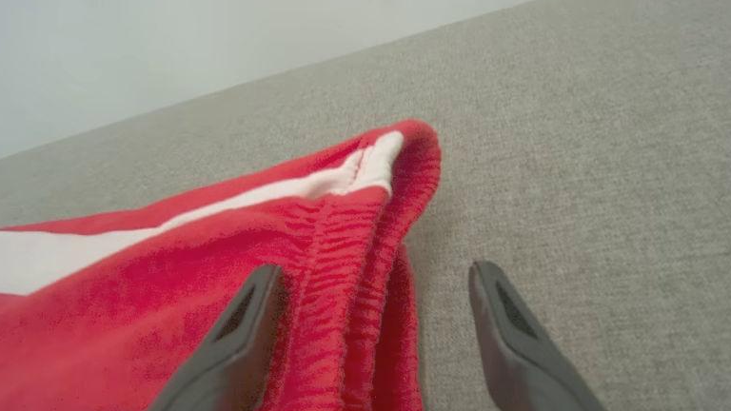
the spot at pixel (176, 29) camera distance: 0.56 m
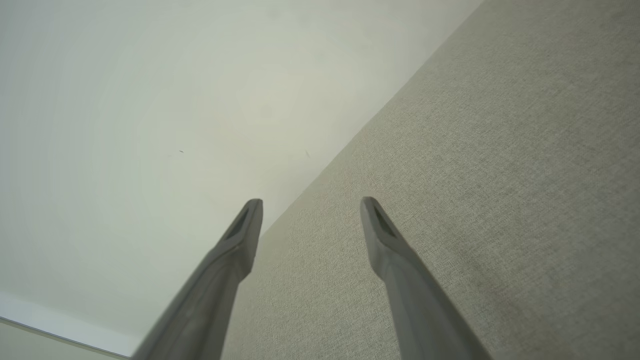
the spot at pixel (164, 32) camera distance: 0.48 m
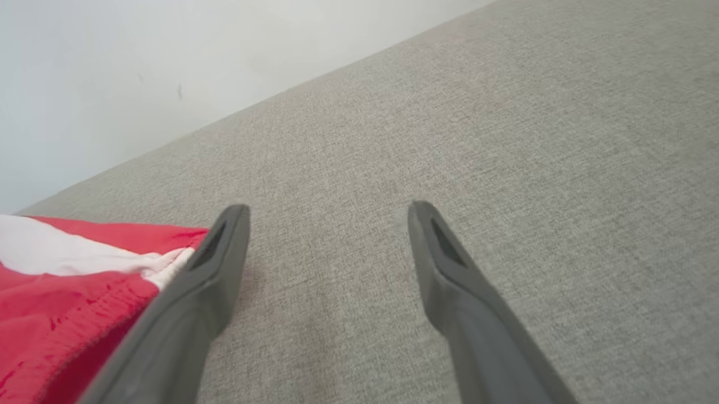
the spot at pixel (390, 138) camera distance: 0.23 m
